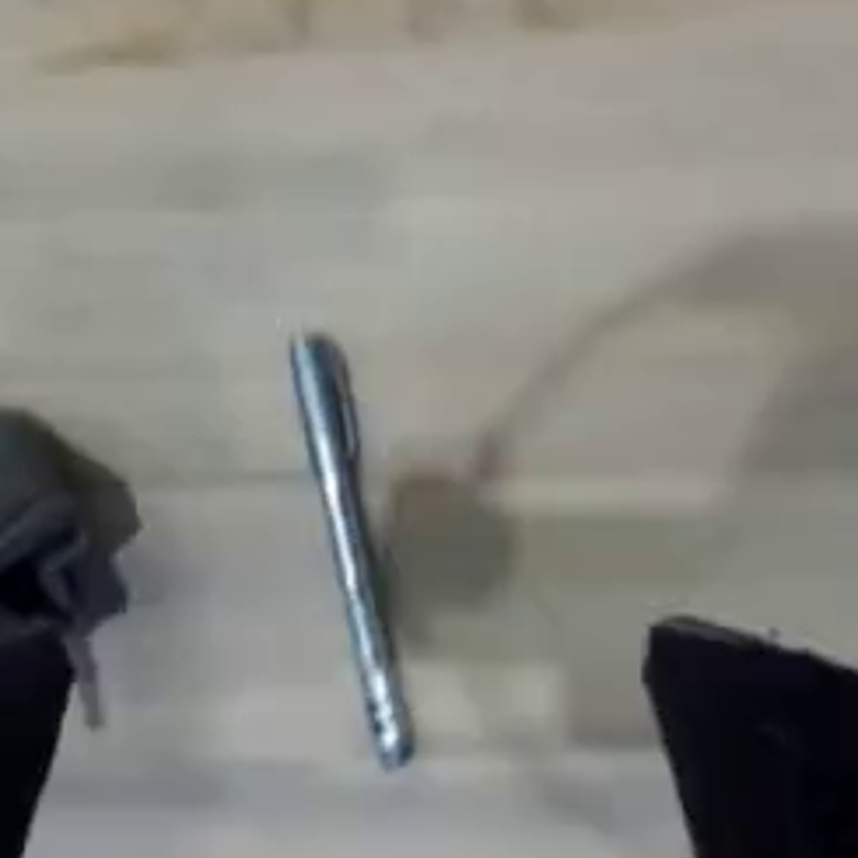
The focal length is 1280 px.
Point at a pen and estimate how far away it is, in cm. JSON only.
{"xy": [348, 555], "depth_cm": 40.6}
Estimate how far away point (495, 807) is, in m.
0.416
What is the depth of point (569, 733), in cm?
40.8
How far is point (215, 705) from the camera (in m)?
0.431
